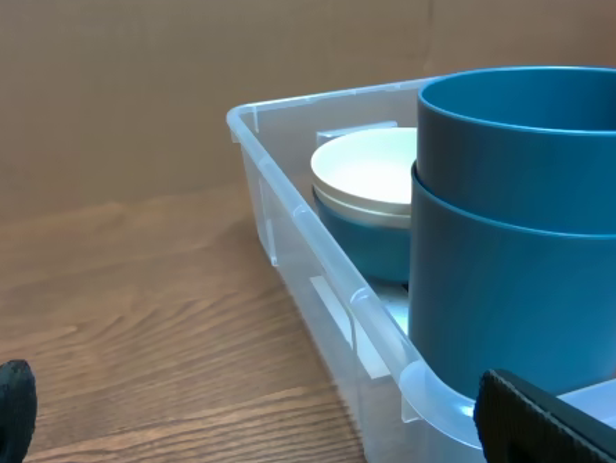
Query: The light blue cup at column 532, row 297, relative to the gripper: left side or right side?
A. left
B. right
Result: B. right
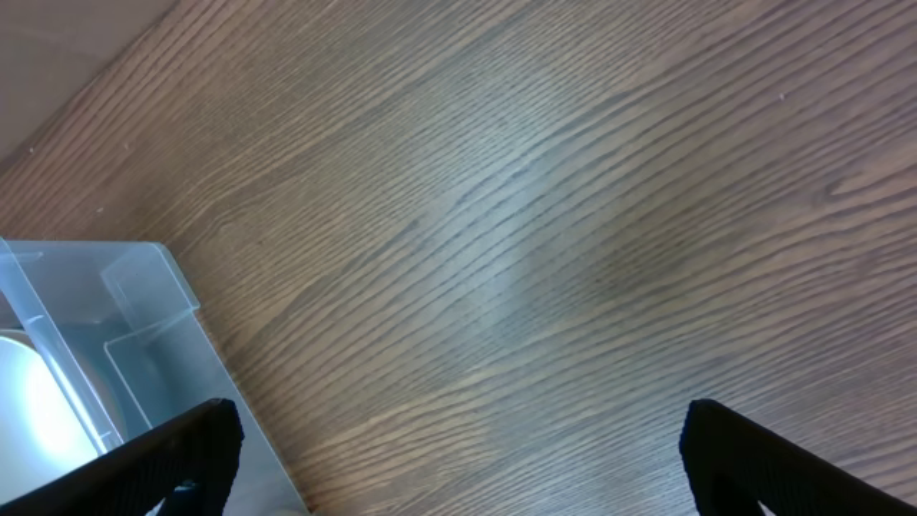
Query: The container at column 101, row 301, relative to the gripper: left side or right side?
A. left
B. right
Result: A. left
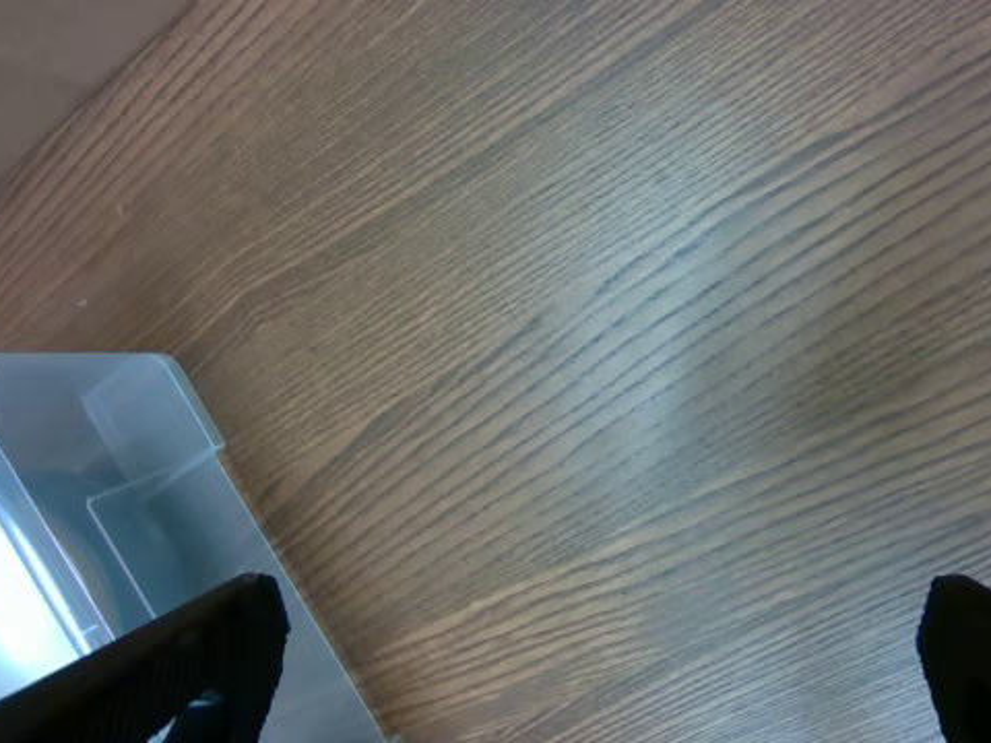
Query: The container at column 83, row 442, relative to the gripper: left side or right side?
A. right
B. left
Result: B. left
